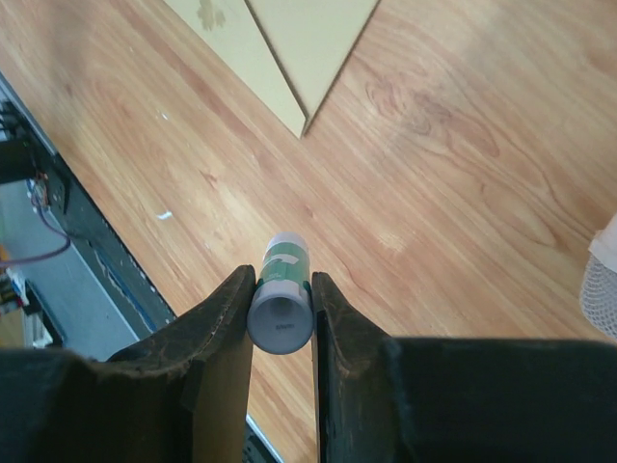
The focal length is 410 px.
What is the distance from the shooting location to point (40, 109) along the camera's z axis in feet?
1.82

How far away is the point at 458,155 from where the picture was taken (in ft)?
0.72

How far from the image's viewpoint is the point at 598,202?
186 mm

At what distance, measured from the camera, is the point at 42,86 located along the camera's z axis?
0.53m

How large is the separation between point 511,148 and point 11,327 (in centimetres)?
435.0

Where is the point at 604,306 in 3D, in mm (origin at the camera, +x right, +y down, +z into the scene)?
(115, 29, 162)

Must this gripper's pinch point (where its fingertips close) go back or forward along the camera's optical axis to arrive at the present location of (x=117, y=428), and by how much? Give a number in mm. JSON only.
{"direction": "back", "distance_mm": 103}

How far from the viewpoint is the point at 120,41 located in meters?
0.38

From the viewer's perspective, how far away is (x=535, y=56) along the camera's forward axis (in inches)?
7.19

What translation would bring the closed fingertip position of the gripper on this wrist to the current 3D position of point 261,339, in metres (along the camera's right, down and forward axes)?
(-0.004, 0.014, -0.030)

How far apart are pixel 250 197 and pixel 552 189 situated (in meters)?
0.21

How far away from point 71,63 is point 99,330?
429 mm

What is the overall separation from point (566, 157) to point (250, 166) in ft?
0.69

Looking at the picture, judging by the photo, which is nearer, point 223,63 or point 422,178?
point 422,178

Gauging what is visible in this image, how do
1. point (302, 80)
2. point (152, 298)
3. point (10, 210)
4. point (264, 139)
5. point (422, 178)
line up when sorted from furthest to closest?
point (10, 210), point (152, 298), point (264, 139), point (302, 80), point (422, 178)

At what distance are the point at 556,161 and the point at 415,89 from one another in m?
0.08

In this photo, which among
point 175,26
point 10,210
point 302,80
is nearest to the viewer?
point 302,80

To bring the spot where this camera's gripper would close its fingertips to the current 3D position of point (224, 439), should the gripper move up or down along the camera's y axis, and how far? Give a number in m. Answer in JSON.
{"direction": "down", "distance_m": 0.029}

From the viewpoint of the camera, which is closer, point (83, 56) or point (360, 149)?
point (360, 149)

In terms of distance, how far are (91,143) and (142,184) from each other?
0.352 feet

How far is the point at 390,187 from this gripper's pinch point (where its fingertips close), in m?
0.12

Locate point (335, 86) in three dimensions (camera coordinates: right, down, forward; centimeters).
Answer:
(1.7, -8.8, 25.1)

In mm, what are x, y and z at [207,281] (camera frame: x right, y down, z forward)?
(-102, 50, 416)

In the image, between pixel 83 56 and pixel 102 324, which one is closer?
pixel 83 56

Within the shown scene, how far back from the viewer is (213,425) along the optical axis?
79 mm

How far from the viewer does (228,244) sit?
0.38m

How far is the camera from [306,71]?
259mm
